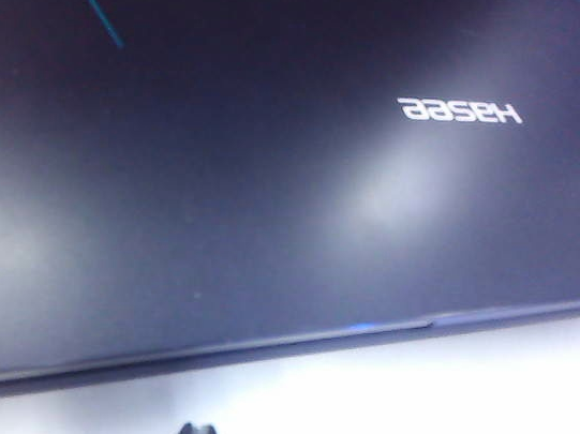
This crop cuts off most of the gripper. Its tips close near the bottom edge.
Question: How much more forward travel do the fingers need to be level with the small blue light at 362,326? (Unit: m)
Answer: Roughly 0.021 meters.

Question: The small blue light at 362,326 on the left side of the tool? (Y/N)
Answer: N

